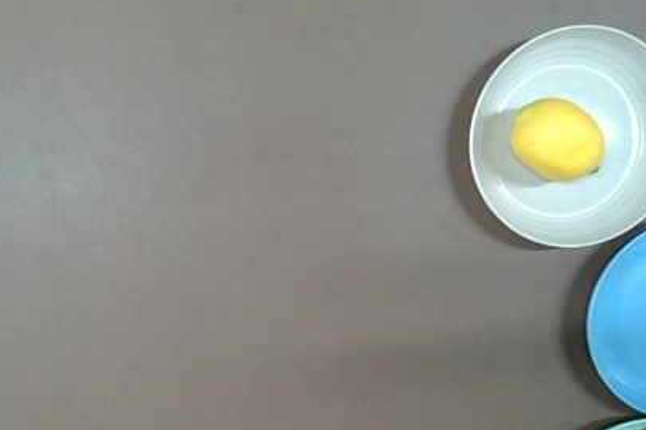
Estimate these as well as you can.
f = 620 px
Q1. To describe the plate @ <597, 67> compared to the lemon in real life, which word is inaccurate, smaller or bigger?
A1. smaller

Q2. Which would leave less of the scene visible when the robot holds it up to its camera, the lemon or the plate @ <597, 67>?
A2. the plate

Q3. Of left or right, which half of the picture contains the lemon?
A3. right

